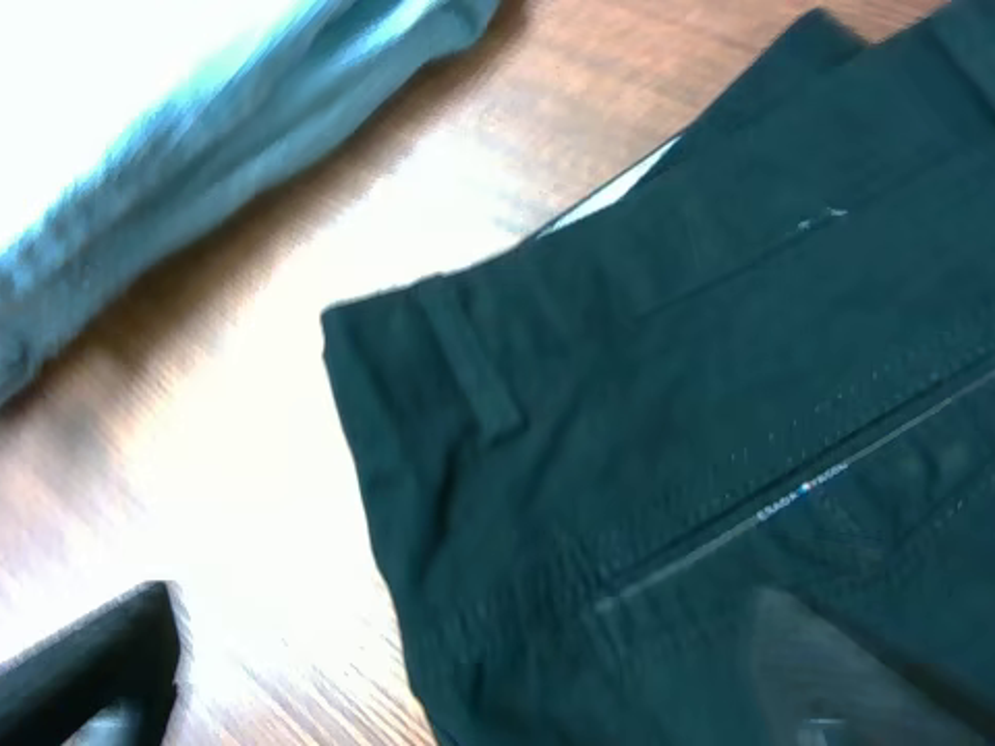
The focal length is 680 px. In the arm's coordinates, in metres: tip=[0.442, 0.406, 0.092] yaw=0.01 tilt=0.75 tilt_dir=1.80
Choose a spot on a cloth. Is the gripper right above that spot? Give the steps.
Cloth: pixel (784, 384)
Where the gripper would land: (546, 600)
Offset right in the image: about 0.065 m
Offset up in the image: about 0.054 m
Image right, in the arm's axes = (cos(yaw), sin(yaw)) = (cos(0.01), sin(0.01)) = (1.000, 0.010)
Image up, in the arm's axes = (-sin(yaw), cos(yaw)) = (-0.010, 1.000)
Move = offset right * image right + offset up * image up = 0.065 * (1.000, 0.010) + 0.054 * (-0.010, 1.000) = (0.064, 0.055) m
New position = tip + move = (0.442, 0.406) + (0.064, 0.055) = (0.506, 0.461) m
Length of the move = sqrt(0.064^2 + 0.055^2) = 0.084 m
Lined up (within 0.02 m)? 0.084 >= 0.02, so no
